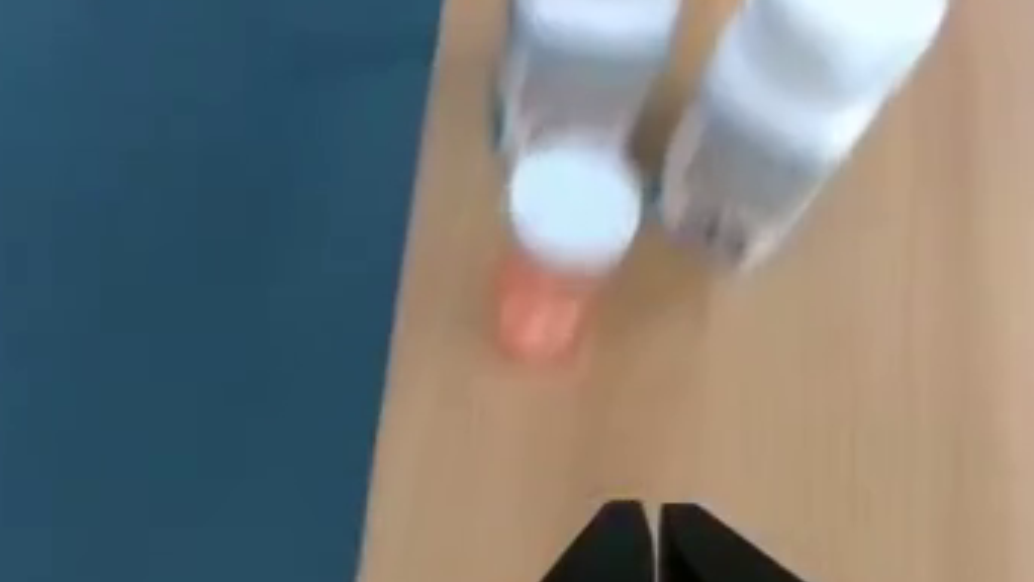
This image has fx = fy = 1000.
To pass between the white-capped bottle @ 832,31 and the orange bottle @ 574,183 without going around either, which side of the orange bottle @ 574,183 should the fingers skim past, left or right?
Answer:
right
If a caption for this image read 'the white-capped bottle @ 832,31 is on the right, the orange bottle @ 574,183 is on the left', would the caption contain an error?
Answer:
no
